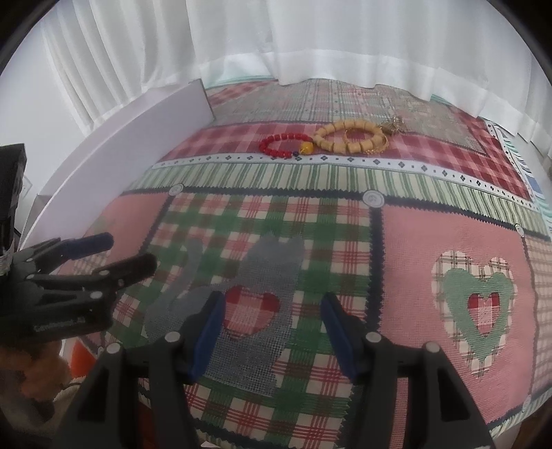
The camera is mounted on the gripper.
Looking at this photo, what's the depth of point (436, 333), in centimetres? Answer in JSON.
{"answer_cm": 11.8}
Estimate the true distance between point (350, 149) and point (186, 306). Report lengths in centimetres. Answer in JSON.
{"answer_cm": 24.8}
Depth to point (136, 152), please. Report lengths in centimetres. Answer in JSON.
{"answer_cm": 28.5}
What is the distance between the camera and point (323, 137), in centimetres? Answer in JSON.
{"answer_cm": 26.8}
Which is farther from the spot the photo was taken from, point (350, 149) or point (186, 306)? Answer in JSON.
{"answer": "point (350, 149)"}
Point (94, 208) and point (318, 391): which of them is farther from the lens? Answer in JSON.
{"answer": "point (94, 208)"}
